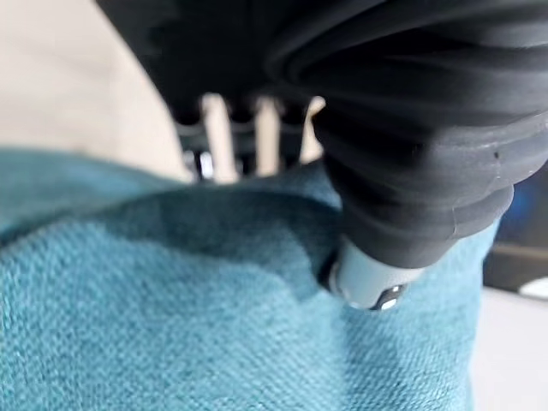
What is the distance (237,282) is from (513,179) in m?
0.077

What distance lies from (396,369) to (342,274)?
45 millimetres

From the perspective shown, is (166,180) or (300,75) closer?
(300,75)

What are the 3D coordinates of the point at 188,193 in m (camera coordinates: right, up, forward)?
(-0.031, 0.009, 0.090)

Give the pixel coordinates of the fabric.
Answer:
(258, 309)

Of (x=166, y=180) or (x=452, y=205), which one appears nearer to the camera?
(x=452, y=205)

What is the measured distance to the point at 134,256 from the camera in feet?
0.267

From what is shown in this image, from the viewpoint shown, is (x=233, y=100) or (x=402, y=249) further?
(x=233, y=100)

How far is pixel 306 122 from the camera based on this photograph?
0.118 meters

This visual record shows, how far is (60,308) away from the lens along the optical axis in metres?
0.077

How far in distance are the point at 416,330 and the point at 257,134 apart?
0.105 meters

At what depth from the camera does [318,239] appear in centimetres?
9.0

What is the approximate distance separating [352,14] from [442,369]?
113 millimetres

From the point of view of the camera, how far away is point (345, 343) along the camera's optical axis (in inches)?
3.73

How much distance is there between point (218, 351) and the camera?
0.274 feet

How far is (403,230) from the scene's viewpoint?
0.063 meters

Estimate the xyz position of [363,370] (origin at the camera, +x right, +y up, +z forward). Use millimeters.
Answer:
(29, -52, 94)

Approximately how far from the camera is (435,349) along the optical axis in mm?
99
